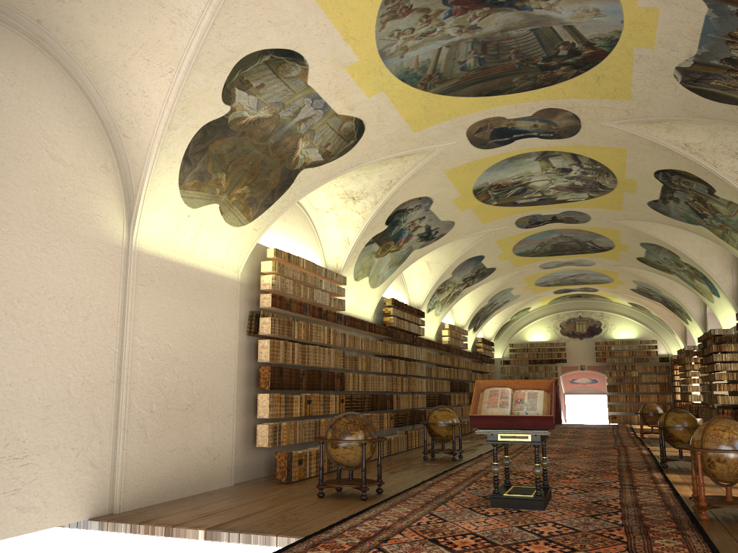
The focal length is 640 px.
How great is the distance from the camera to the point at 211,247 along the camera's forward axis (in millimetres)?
11999

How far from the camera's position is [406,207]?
17.0 metres

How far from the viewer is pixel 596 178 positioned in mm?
16836

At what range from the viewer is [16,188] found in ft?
27.1

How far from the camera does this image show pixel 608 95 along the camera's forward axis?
12025 millimetres

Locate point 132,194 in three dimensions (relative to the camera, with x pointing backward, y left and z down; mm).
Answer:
(-10130, 3753, -1499)

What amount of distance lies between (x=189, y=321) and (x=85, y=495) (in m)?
3.41

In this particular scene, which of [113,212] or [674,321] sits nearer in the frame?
[113,212]

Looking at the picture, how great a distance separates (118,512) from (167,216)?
4.71 meters

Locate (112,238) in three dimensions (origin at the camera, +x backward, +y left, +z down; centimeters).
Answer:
(-984, 395, -78)

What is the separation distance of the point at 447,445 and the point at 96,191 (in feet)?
51.5

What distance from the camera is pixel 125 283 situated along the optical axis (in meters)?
10.1

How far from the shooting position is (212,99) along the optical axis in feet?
32.3

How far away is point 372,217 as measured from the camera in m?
16.4

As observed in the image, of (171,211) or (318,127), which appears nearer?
(171,211)

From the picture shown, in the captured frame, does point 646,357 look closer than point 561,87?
No

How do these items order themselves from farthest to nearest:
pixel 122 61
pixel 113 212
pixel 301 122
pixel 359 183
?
pixel 359 183 > pixel 301 122 > pixel 113 212 > pixel 122 61

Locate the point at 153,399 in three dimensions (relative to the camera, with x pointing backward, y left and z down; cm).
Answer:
(-1038, 350, 179)

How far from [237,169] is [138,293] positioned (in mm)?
2881

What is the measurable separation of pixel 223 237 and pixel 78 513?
5.45 metres

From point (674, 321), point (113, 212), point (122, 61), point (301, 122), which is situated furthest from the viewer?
point (674, 321)

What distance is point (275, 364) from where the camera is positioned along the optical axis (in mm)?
14442

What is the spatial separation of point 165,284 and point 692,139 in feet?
35.4
